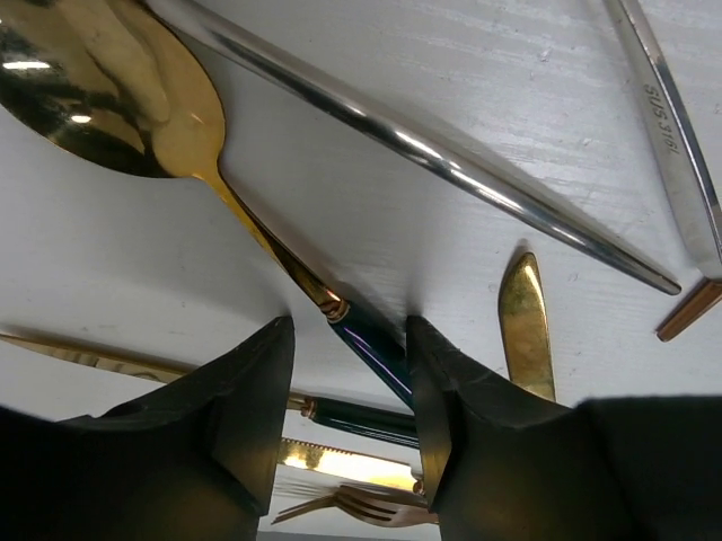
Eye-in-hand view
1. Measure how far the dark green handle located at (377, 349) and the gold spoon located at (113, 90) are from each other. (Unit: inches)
3.9 inches
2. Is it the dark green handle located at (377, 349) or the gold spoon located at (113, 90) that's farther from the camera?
The dark green handle
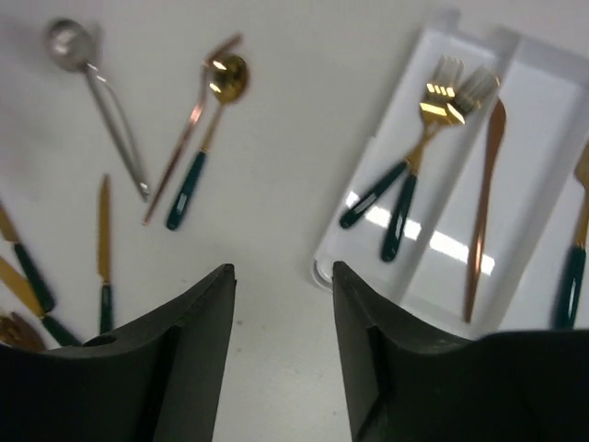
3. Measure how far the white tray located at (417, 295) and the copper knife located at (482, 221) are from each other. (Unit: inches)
3.5 inches
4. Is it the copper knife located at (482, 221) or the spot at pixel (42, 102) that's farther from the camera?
The spot at pixel (42, 102)
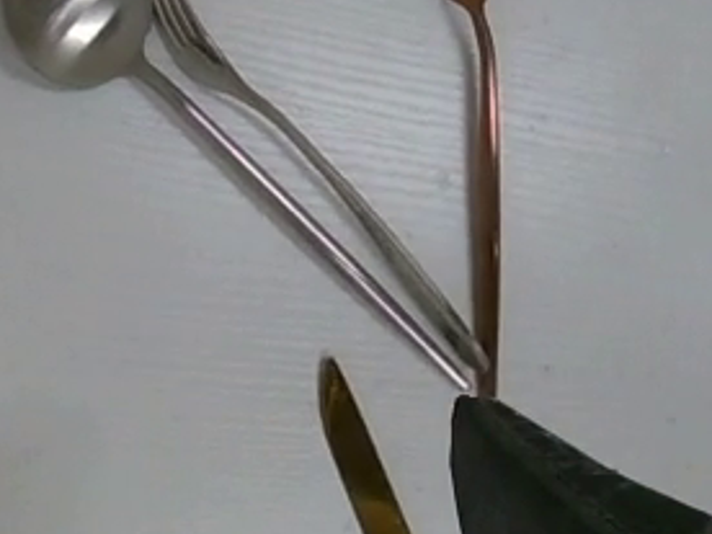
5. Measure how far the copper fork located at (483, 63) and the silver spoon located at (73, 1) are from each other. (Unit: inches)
5.8 inches
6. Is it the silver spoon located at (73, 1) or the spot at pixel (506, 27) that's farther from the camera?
The spot at pixel (506, 27)
